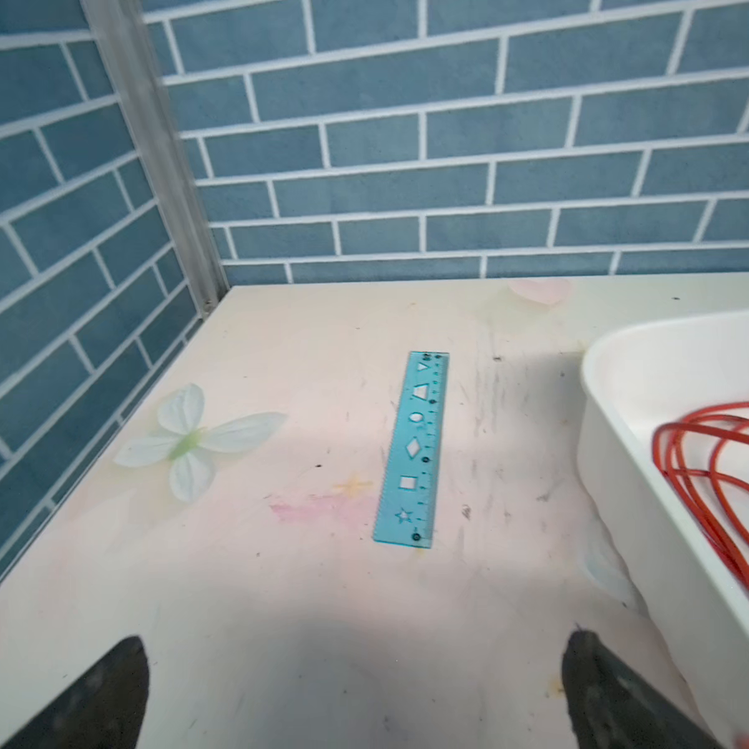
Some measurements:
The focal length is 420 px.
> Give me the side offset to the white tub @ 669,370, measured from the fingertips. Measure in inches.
right by 6.9 in
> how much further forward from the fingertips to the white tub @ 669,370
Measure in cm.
15.0 cm
